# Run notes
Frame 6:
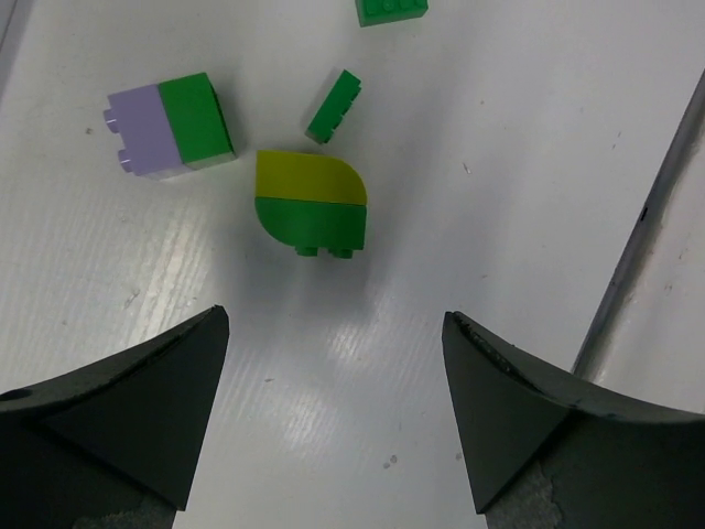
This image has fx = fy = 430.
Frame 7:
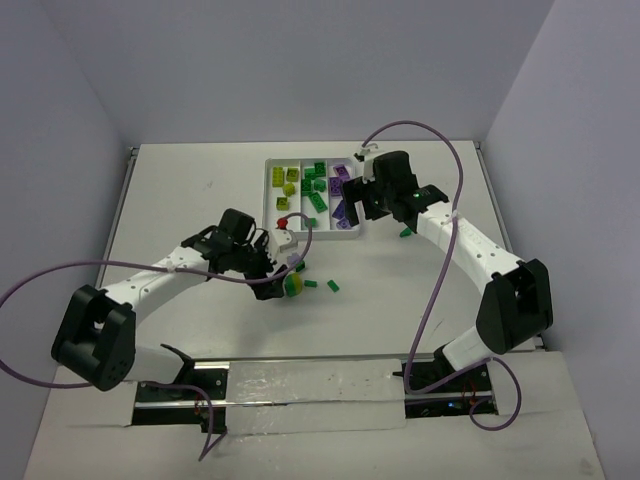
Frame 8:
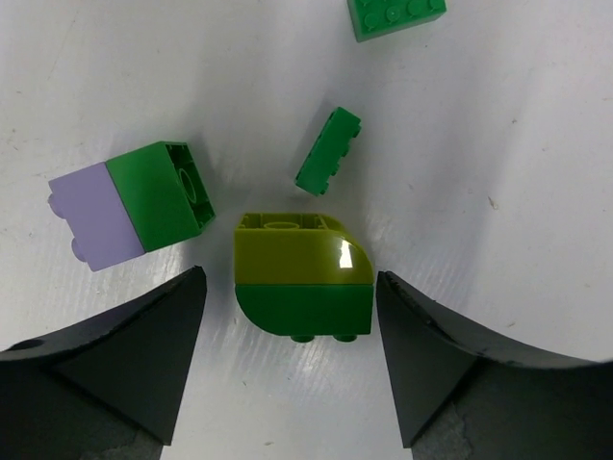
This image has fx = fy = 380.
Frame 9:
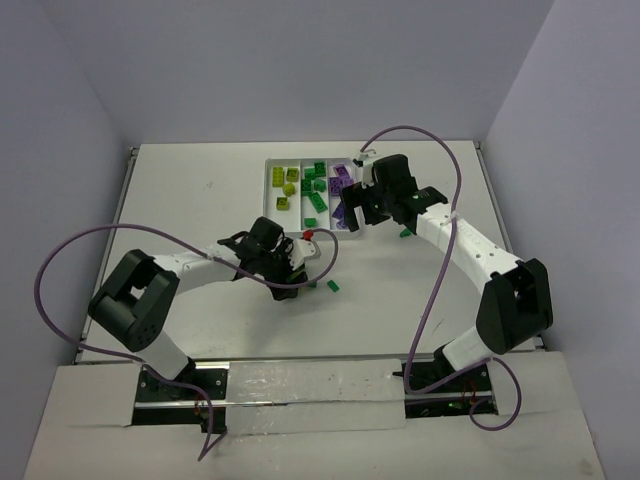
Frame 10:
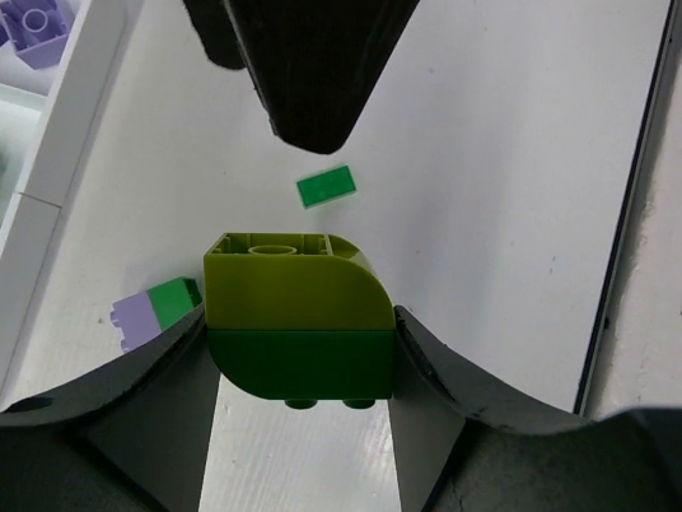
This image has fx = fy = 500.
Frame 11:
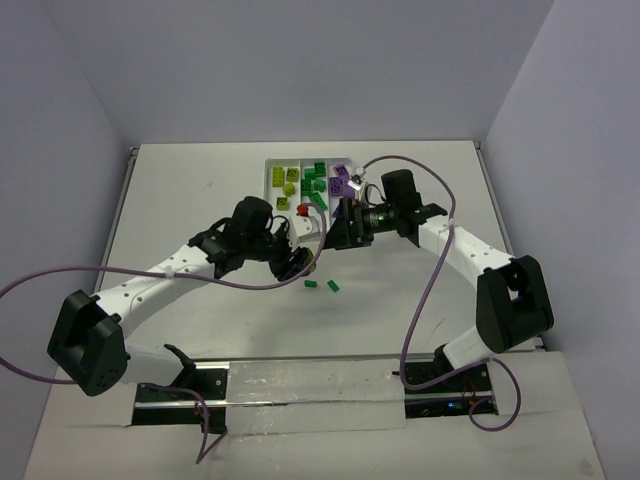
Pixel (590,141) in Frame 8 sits 6.2 inches from the camera.
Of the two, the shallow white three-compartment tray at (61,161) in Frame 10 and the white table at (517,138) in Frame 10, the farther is the white table.
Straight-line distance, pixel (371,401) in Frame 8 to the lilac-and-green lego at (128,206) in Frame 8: 5.4 inches.
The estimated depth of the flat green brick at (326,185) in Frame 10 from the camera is 11.4 inches.
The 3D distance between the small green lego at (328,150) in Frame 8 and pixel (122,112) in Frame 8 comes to 3.1 inches.
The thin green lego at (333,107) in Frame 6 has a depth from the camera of 7.6 inches.
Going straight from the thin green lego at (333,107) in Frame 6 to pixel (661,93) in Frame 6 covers 7.4 inches.
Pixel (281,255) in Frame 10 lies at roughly 4.7 inches from the camera.
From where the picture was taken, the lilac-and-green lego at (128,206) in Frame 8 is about 4.6 inches away.
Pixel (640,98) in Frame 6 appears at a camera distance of 9.3 inches.
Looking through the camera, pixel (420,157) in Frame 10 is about 11.9 inches away.
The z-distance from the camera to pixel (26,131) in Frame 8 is 5.5 inches.
